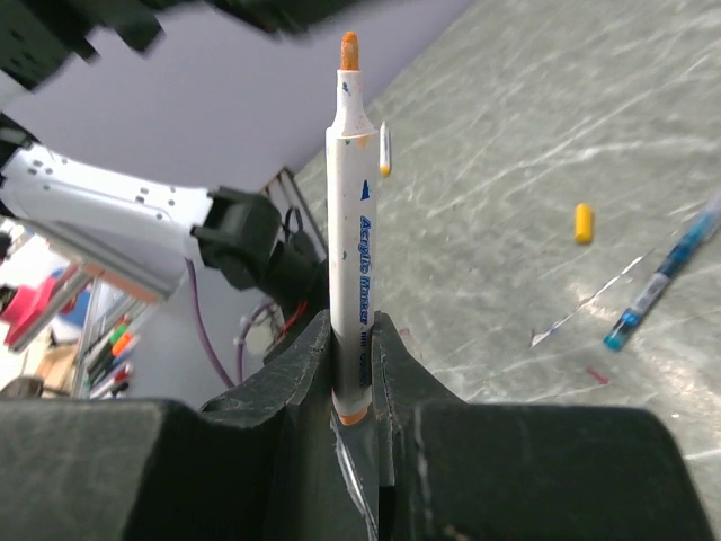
### Seen from the wrist camera, is moving the blue-teal pen located at column 704, row 224 toward the white-barrelled pen located at column 352, row 138 a move to the right or to the left?
a. left
b. right
a.

### Looking at this image, is the white-barrelled pen located at column 352, row 138 too wide for a gripper whose fingers open to 3 cm?
a. No
b. Yes
a.

### hey, quick one: if someone slid the blue-teal pen located at column 704, row 224 over to the white-barrelled pen located at column 352, row 138, would it be getting closer to the camera or farther from it?
a. farther
b. closer
b.

